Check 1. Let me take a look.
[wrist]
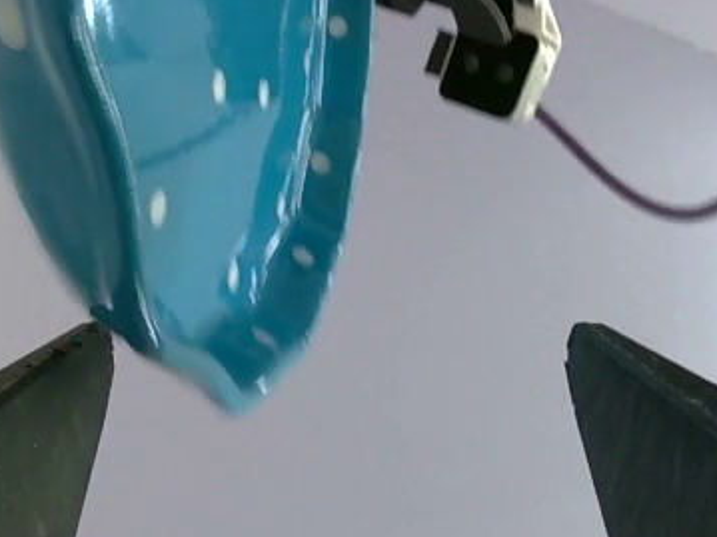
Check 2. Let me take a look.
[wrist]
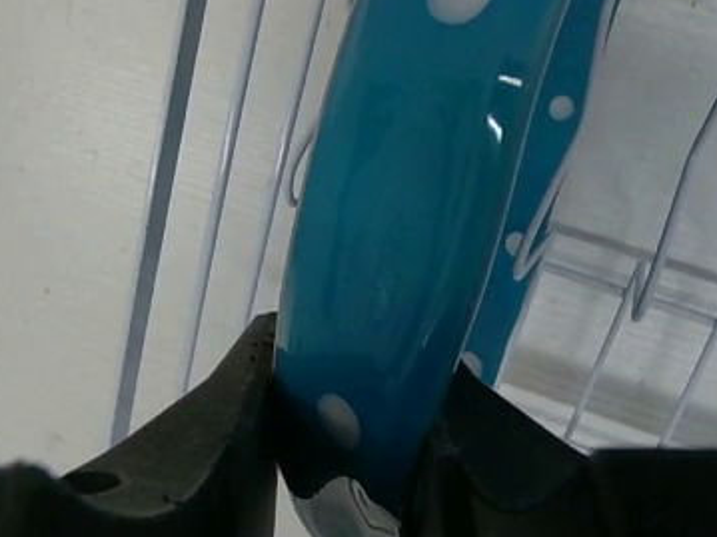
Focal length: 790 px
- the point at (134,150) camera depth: 30.9cm
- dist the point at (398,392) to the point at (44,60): 26.0cm
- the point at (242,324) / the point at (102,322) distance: 6.5cm
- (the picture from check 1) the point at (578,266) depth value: 81.7cm
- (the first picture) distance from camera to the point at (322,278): 22.6cm
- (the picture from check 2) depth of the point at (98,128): 31.0cm
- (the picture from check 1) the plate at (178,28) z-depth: 16.1cm
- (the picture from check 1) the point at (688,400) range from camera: 10.2cm
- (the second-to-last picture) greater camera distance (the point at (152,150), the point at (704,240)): the point at (704,240)
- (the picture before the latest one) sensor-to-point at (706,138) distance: 89.4cm
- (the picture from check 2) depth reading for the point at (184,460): 8.4cm
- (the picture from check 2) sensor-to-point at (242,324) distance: 32.4cm
